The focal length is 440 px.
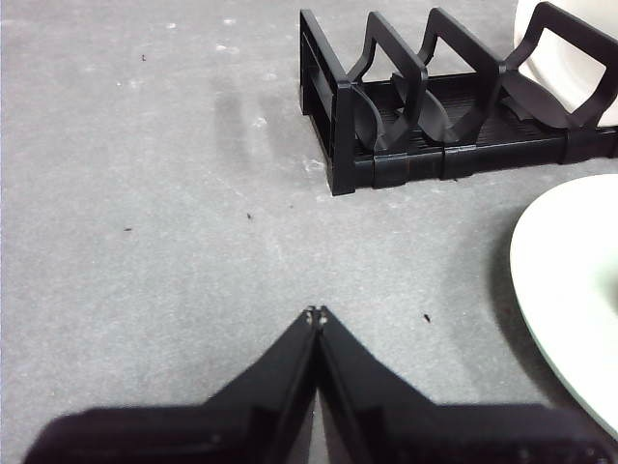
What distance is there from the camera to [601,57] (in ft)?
0.975

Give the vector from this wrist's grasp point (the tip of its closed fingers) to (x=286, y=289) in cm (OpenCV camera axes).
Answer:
(-1.7, 0.1, 11.5)

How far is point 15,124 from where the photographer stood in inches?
13.59

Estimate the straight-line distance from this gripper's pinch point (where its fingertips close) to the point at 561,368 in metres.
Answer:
0.120

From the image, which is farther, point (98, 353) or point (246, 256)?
point (246, 256)

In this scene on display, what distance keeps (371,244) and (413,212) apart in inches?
1.64

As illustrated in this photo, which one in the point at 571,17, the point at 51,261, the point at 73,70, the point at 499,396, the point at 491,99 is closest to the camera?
the point at 499,396

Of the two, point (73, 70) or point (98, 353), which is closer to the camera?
point (98, 353)

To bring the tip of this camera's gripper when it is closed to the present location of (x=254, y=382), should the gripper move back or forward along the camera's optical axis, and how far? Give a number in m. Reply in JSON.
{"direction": "back", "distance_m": 0.037}

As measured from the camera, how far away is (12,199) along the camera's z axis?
0.929 ft

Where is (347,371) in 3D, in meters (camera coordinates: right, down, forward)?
(0.006, 0.028, 0.090)

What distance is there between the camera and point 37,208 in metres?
0.278

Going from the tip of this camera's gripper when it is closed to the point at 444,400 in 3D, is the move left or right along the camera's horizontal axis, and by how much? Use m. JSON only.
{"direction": "right", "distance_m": 0.056}

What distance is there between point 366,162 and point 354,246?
62 millimetres

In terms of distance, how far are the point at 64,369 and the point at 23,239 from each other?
0.099 m

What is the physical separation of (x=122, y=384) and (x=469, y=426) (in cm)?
18.6

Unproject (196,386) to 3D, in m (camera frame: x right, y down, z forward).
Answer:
(-0.054, 0.069, 0.199)

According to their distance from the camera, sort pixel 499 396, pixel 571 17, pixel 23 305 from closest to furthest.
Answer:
pixel 499 396
pixel 23 305
pixel 571 17

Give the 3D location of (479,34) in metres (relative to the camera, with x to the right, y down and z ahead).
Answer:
(0.181, -0.221, 0.491)

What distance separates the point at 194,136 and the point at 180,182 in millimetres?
56

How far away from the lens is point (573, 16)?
0.319 meters

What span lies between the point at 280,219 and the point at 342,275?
5.7 cm

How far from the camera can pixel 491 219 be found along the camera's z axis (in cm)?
28.0

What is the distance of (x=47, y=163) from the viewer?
31.0 cm

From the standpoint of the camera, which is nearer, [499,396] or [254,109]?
[499,396]

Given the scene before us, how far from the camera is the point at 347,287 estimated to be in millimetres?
240

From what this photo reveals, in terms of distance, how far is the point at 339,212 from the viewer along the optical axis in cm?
28.2
